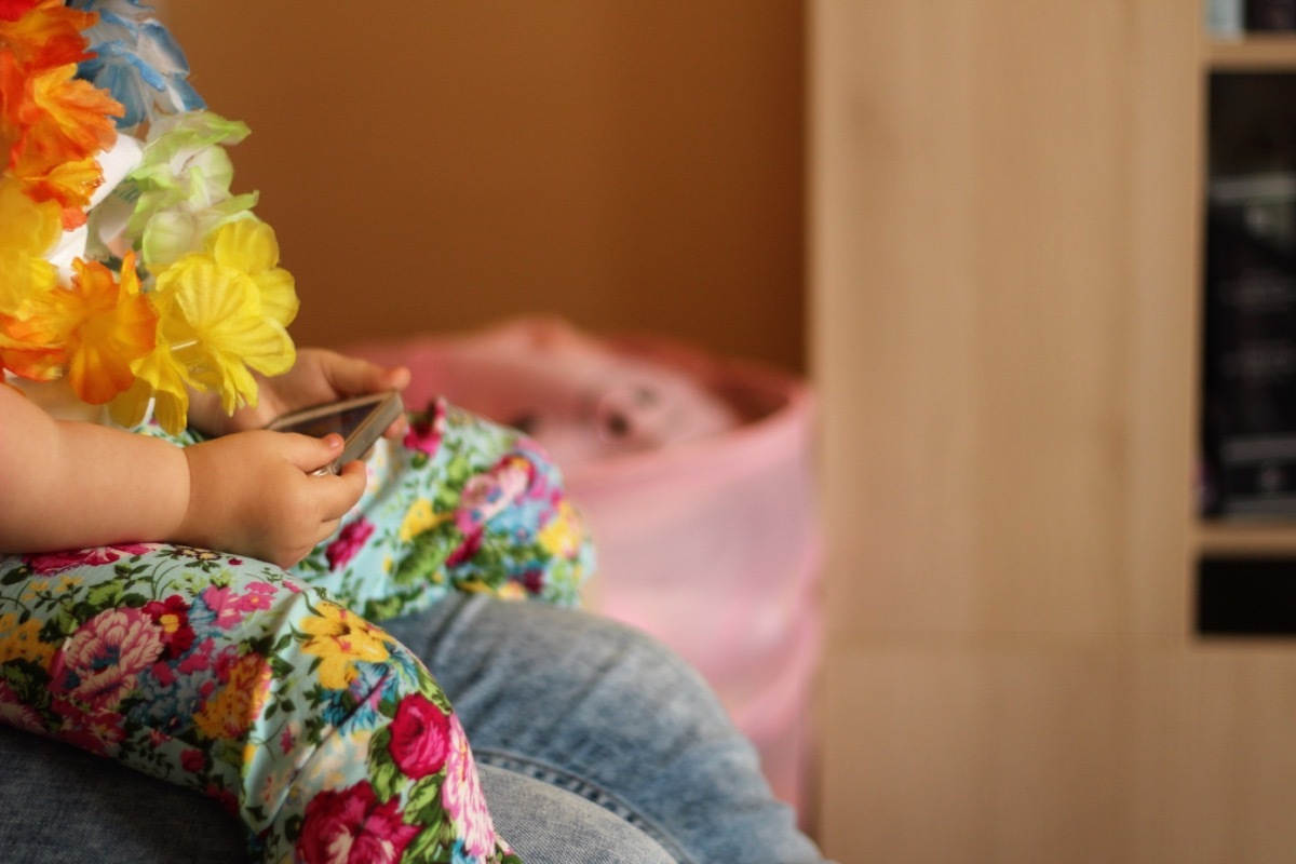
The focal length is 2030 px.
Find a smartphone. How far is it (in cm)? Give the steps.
Pixel: (345, 423)
Endpoints: (267, 428), (403, 409)
Span in pixels = √((403 - 267)² + (428 - 409)²) = 137 px
Real span ≈ 7.5 cm
Depth = focal length × real span / span in pixels = 2030 × 7.5 / 137 = 111.1 cm
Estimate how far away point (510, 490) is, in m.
1.22
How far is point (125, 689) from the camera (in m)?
0.94
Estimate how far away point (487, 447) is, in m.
1.24
